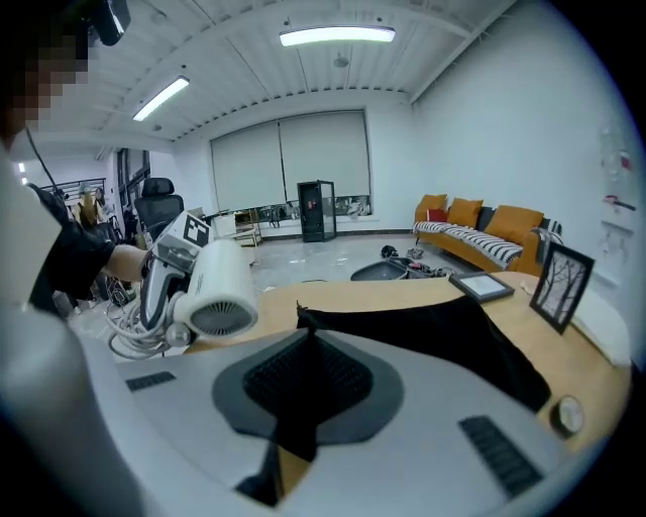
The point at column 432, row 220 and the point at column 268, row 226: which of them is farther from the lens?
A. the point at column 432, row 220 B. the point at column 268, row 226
B
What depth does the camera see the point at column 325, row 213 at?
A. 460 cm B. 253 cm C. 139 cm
B
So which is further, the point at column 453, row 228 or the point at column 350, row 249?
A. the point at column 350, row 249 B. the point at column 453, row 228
A
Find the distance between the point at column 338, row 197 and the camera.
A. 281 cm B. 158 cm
A
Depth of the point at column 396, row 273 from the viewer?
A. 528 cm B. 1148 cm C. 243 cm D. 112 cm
D
